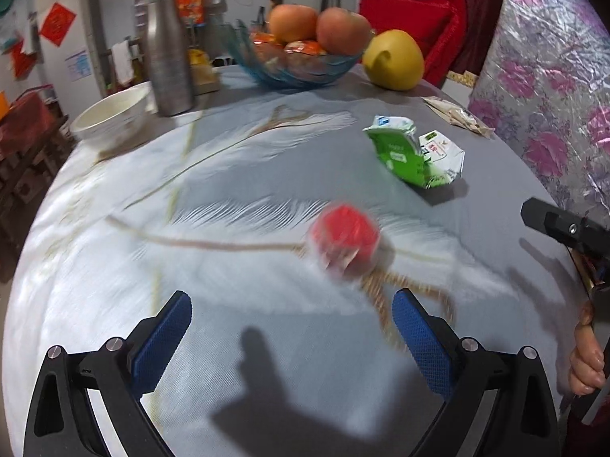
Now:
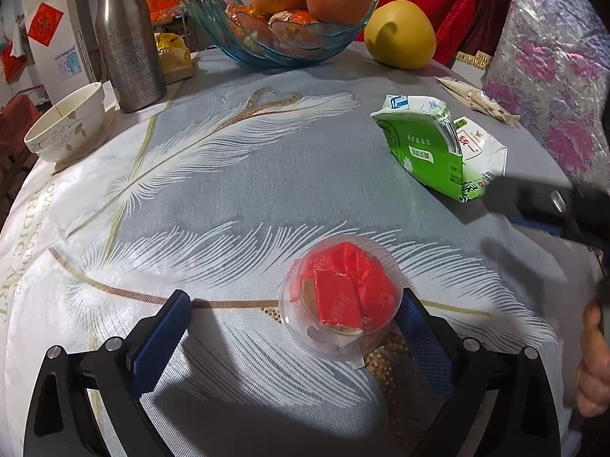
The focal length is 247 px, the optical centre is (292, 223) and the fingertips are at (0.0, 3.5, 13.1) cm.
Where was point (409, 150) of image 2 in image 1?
[390, 154]
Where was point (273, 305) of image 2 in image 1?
[298, 249]
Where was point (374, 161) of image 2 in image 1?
[365, 162]
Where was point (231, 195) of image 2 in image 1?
[266, 181]
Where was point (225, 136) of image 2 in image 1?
[257, 141]
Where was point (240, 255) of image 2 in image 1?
[275, 218]
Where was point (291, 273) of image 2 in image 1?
[311, 228]
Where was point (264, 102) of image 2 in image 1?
[283, 117]
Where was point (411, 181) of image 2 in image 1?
[392, 176]
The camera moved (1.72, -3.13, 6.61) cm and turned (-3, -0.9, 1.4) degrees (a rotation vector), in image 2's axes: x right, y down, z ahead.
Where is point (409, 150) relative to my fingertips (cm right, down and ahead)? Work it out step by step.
Same point in image 1: (390, 154)
Lens distortion: too large to triangulate
Depth by eye ≈ 15.1 cm
Right of the camera ≈ 8.0 cm
Down from the camera ≈ -5.0 cm
Offset = (right, down, depth) − fingertips = (8.0, -5.0, 15.1) − (0.0, 3.5, 13.1) = (8.0, -8.5, 2.0) cm
Would closing now pinch that exact spot? no
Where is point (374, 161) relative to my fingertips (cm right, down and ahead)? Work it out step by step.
Same point in image 1: (365, 162)
Lens distortion: too large to triangulate
Depth by eye ≈ 17.4 cm
Right of the camera ≈ 6.1 cm
Down from the camera ≈ -4.6 cm
Offset = (right, down, depth) − fingertips = (6.1, -4.6, 17.4) − (0.0, 3.5, 13.1) = (6.1, -8.1, 4.3) cm
Would closing now pinch that exact spot? no
